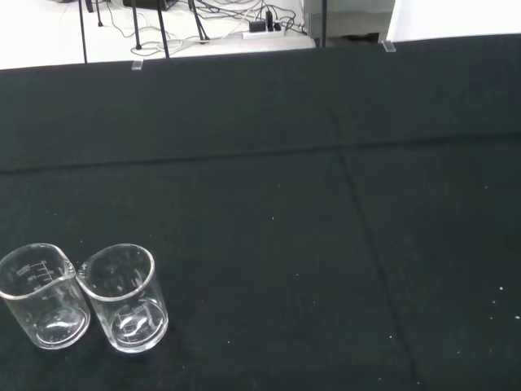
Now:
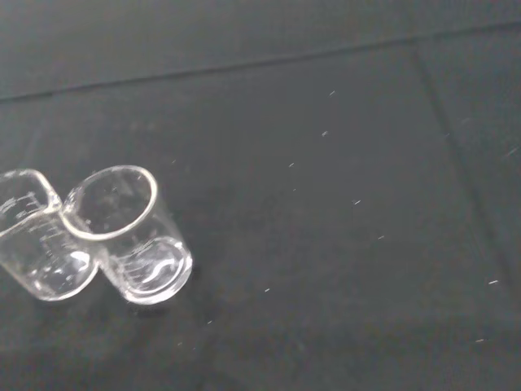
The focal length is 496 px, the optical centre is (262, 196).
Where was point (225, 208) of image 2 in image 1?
[194, 276]
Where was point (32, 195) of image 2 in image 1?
[44, 262]
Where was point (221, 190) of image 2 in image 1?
[191, 260]
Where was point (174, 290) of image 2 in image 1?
[155, 341]
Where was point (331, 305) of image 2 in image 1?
[277, 353]
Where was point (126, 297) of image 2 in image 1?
[115, 347]
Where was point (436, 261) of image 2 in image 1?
[353, 321]
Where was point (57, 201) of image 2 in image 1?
[72, 269]
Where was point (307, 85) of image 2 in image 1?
[259, 178]
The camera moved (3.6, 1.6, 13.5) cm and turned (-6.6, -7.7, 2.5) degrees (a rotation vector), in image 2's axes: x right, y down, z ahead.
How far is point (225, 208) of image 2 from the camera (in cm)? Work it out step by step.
Same point in image 1: (194, 276)
Lens distortion: small
Corrected for the turn = (194, 276) rotated by (6.6, 7.7, -2.5) degrees = (264, 219)
Disparity in x = 264 - 225 = 39 px
Pixels from centre = 264 - 262 = 2 px
Depth = (focal length * move right - pixels from centre * move ahead) / disparity = (496 * 3.6 - 2 * 13.5) / 39 = (1785.6 - 27) / 39 = 1758.6 / 39 = 45.1 cm
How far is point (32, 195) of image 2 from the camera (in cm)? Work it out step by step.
Same point in image 1: (44, 262)
Lens distortion: small
Corrected for the turn = (44, 262) rotated by (6.6, 7.7, -2.5) degrees = (123, 210)
Disparity in x = 123 - 32 = 91 px
Pixels from centre = 123 - 262 = -139 px
Depth = (focal length * move right - pixels from centre * move ahead) / disparity = (496 * 3.6 - (-139) * 13.5) / 91 = (1785.6 - (-1876.5)) / 91 = 3662.1 / 91 = 40.2 cm
